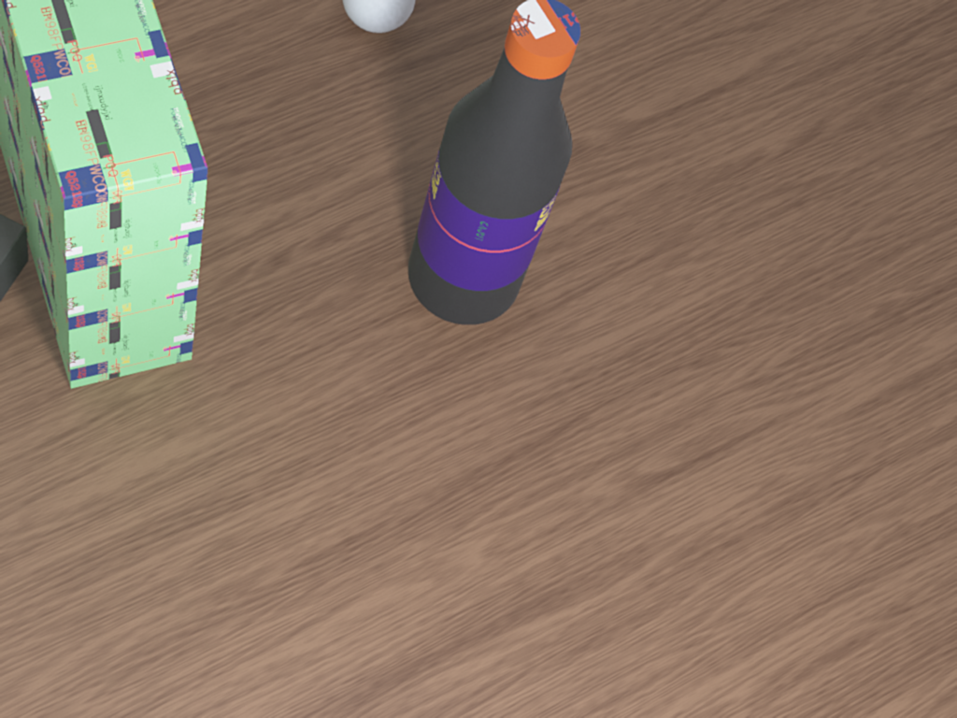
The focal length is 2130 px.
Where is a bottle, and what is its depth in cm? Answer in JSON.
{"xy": [497, 173], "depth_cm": 97.1}
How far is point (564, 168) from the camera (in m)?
0.989
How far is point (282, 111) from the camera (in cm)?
113.9
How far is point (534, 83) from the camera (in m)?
0.922
